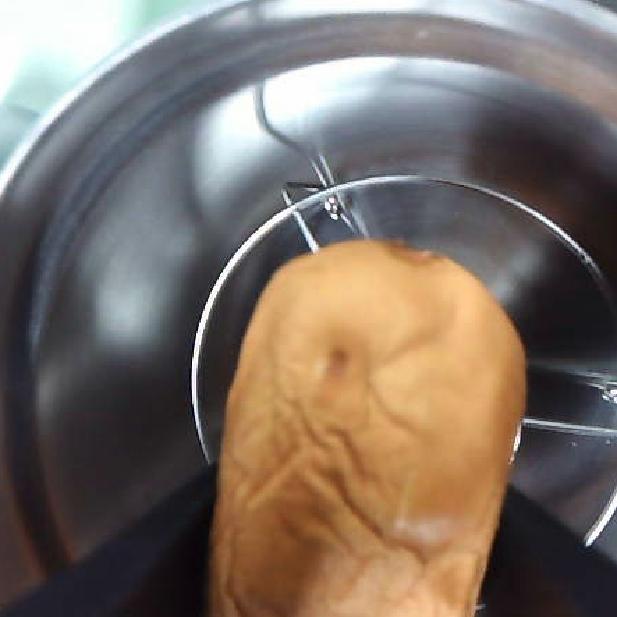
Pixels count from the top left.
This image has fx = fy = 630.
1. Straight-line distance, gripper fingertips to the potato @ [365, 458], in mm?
45mm
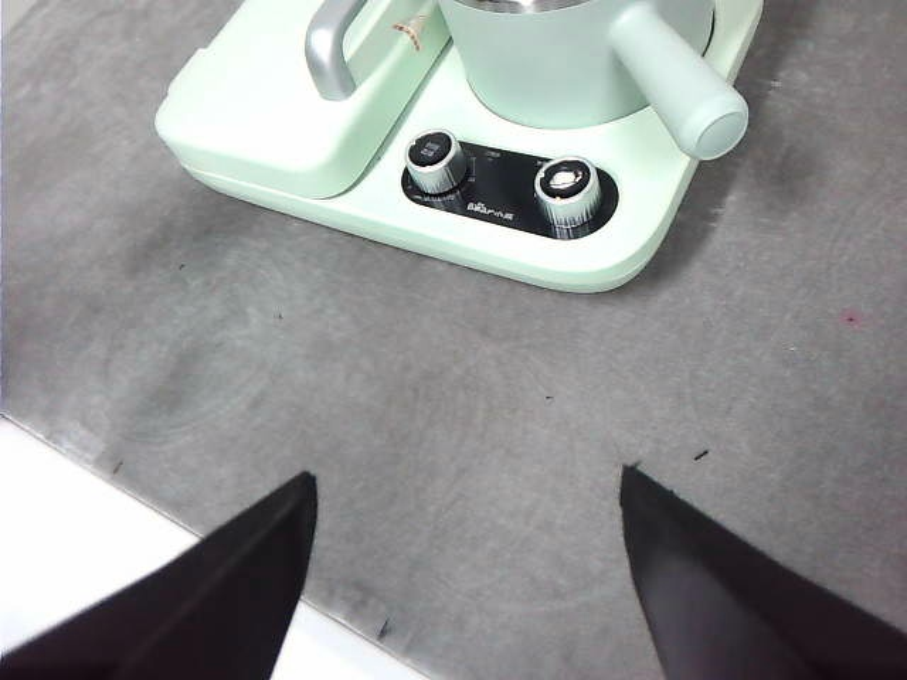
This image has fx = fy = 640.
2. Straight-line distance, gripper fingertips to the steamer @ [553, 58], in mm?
275mm
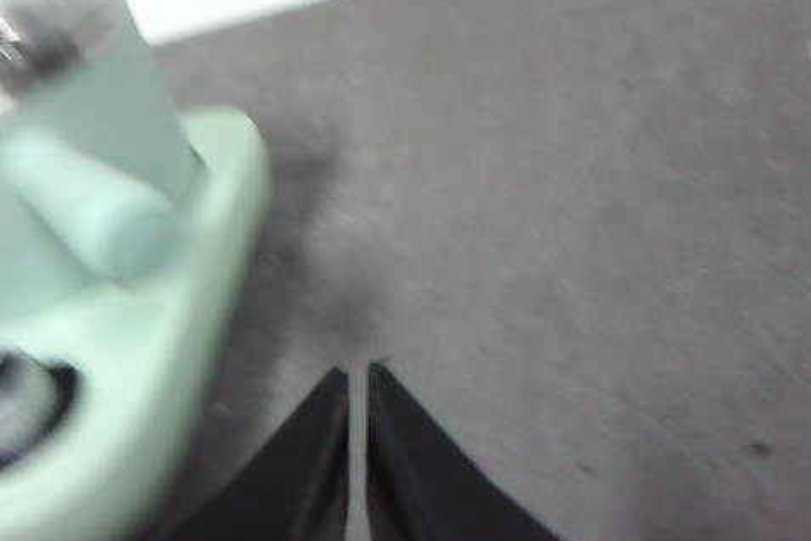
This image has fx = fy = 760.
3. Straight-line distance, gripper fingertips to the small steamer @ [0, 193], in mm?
207mm
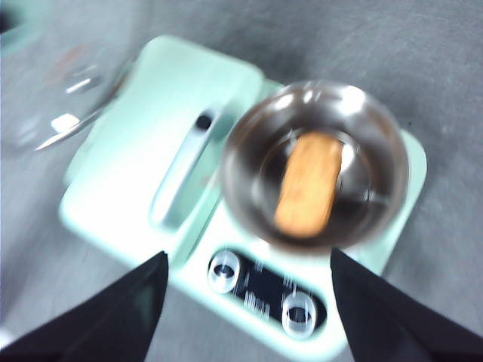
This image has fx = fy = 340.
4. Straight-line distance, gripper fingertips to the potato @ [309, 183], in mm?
165mm
